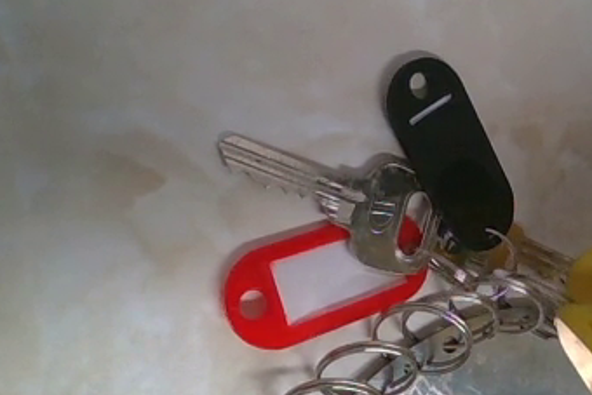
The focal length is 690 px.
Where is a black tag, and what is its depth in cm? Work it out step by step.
Position in the image: (429, 112)
Edge pixels: (405, 63), (496, 244)
Size in pixels = √((496 − 405)² + (244 − 63)²) = 203 px
Physical size ≈ 4.9 cm
Depth = focal length × physical size / size in pixels = 690 × 4.9 / 203 = 16.7 cm
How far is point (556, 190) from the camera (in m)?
0.180
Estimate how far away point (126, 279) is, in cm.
13.6
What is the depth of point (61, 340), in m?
0.132
